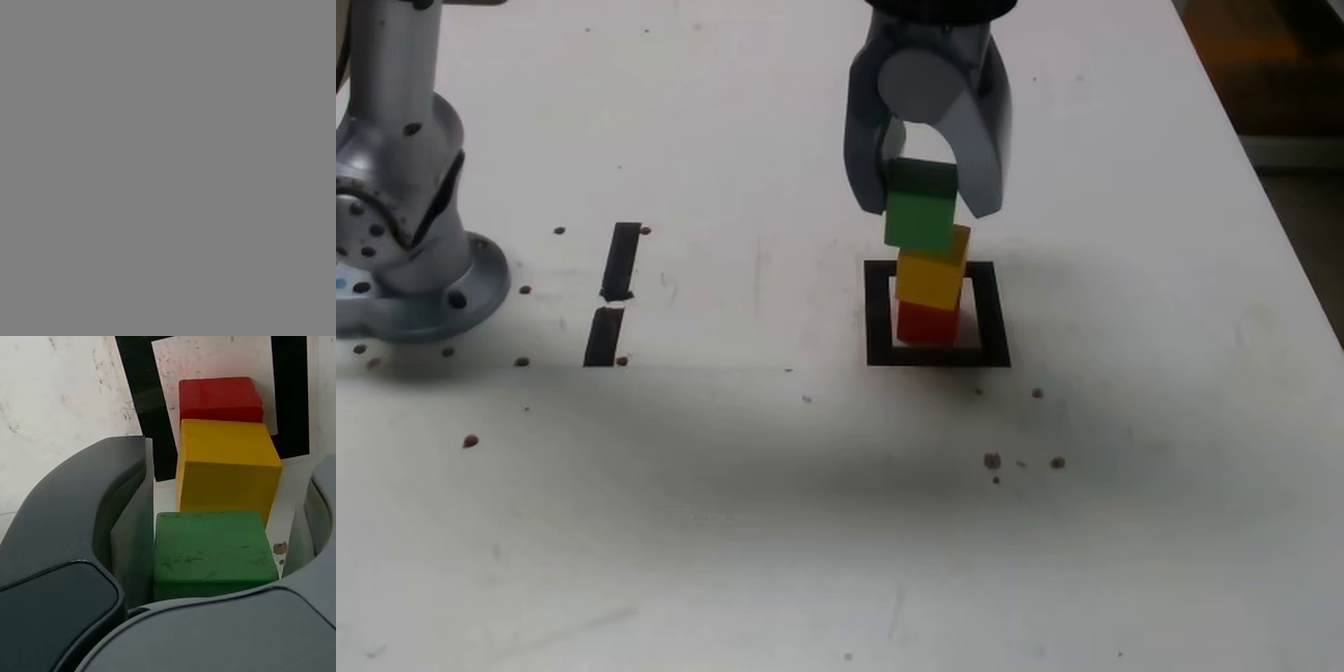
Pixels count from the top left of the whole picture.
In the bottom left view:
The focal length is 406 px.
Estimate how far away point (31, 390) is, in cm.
23.3
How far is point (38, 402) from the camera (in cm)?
23.7
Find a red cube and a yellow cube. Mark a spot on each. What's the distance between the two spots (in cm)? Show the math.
Red cube: at (222, 400), depth ≈ 20.0 cm
Yellow cube: at (227, 469), depth ≈ 16.5 cm
Gap across the image ≈ 3.6 cm
Depth gap = 20.0 - 16.5 = 3.5 cm
Straight-line distance = √(gap across the image² + depth gap²) = √(3.6² + 3.5²) = 5.0 cm
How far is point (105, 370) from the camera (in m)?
0.22
